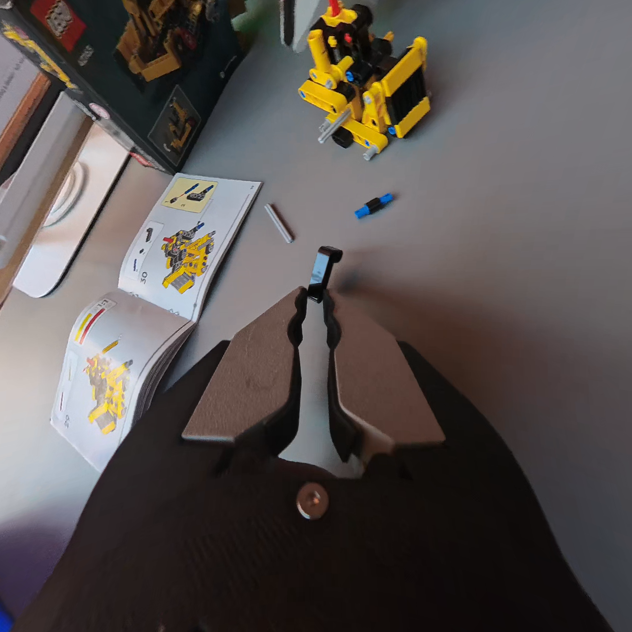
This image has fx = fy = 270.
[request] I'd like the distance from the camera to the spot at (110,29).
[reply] 17.0 centimeters
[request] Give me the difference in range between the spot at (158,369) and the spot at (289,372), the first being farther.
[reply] 9.3 centimeters
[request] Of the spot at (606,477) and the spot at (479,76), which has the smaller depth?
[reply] The spot at (606,477)
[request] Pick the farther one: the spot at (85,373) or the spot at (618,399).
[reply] The spot at (85,373)
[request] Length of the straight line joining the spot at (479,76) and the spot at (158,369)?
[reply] 28.0 centimeters
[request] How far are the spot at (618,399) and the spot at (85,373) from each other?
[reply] 30.6 centimeters
